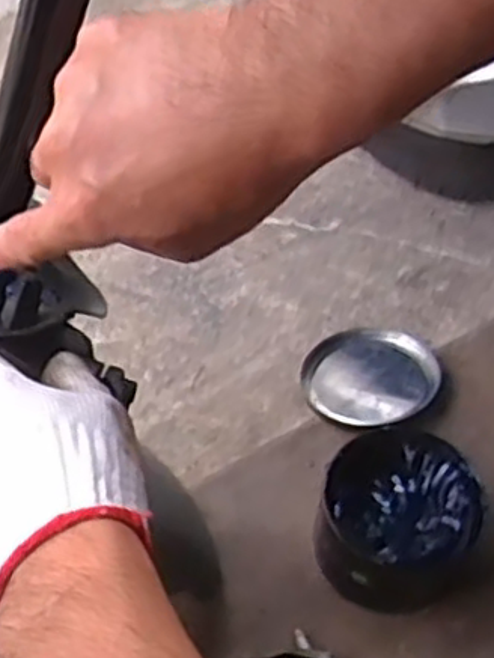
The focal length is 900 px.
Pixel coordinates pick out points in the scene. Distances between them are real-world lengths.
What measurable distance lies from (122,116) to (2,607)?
0.17 m

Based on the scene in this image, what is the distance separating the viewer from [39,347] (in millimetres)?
397

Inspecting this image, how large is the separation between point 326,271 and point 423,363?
0.16 m

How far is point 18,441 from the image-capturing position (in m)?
0.31

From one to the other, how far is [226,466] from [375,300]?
0.26m

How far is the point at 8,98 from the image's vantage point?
37.4 cm

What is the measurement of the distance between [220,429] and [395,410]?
0.17 meters

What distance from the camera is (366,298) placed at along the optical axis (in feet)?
3.13

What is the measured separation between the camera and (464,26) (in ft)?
0.95

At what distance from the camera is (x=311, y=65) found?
29.6 centimetres

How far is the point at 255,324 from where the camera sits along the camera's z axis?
0.92 m

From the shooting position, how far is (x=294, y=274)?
95.5 cm

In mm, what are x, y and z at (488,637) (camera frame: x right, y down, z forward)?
(197, 252, 715)

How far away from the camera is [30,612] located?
0.27 metres

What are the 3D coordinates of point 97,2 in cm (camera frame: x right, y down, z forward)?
(-26.1, -56.2, 162.1)

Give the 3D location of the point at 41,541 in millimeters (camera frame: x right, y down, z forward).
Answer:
(-66, 69, 285)
